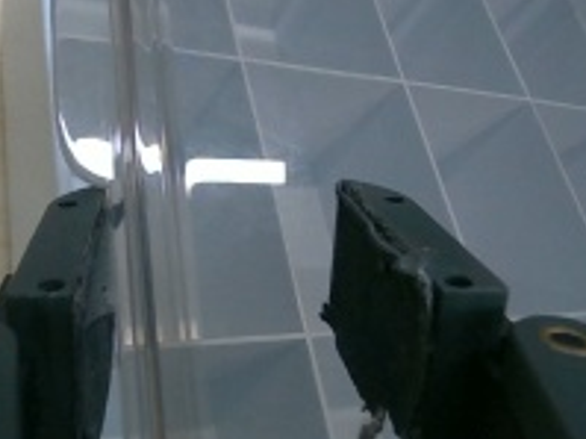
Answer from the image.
Pick the nearer of the surface at column 25, row 110 and the surface at column 472, row 81. Answer in JSON.
Answer: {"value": "surface at column 25, row 110"}
Estimate the distance from the camera to the surface at column 51, row 328. Answer in m. Answer in JSON.
Answer: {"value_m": 0.068}
Give me the depth of the surface at column 75, row 293. Answer in m. Answer in JSON.
Answer: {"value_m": 0.070}
For this image, determine the depth of the surface at column 346, row 337. Answer in m. Answer in JSON.
Answer: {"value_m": 0.096}
Compute the depth of the surface at column 387, row 231 in camera coordinates. Answer in m. Answer in JSON.
Answer: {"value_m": 0.088}
Distance, the surface at column 472, row 81 to the surface at column 387, row 231? Answer in m. Answer in JSON.
Answer: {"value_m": 0.182}
Distance of the surface at column 558, row 328 from the lens? Answer in m. Answer in JSON.
Answer: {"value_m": 0.075}
